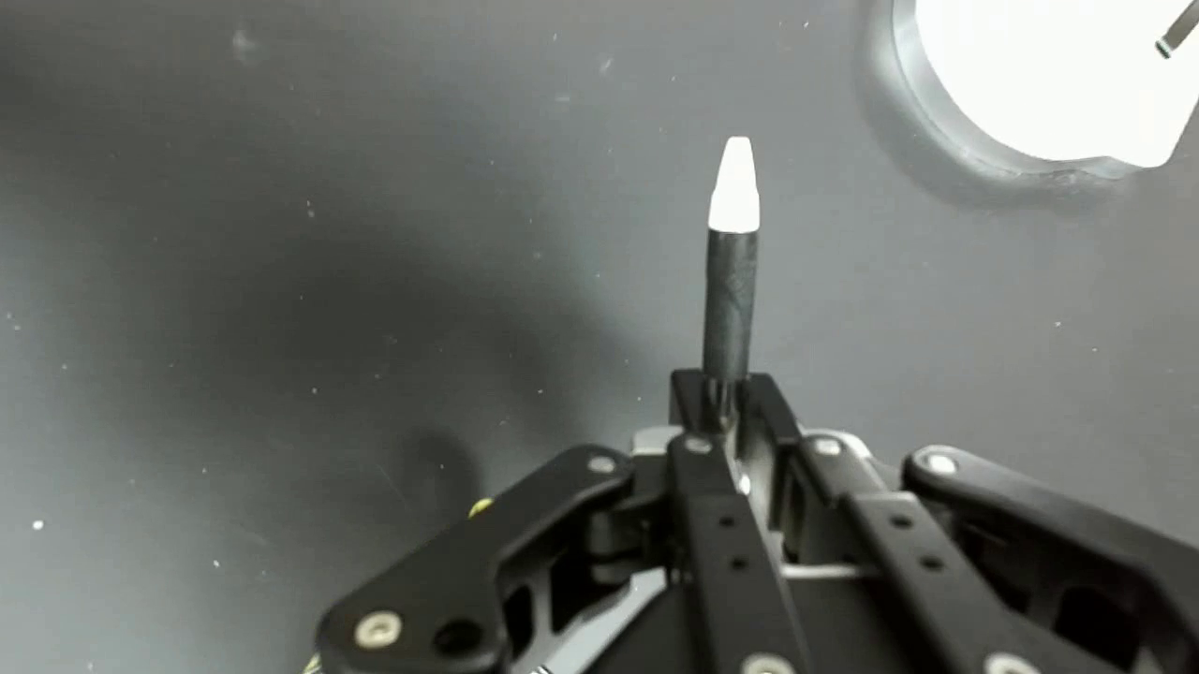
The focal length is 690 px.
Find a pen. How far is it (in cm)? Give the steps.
Position in the image: (732, 300)
Endpoints: (724, 422), (737, 137)
Size in the image = sqrt((737 - 724)^2 + (422 - 137)^2) = 285 px
Physical size ≈ 6.7 cm
Depth = focal length * physical size / size in the image = 690 * 6.7 / 285 = 16.2 cm
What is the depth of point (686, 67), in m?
0.316
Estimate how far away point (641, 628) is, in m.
0.087
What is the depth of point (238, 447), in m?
0.256
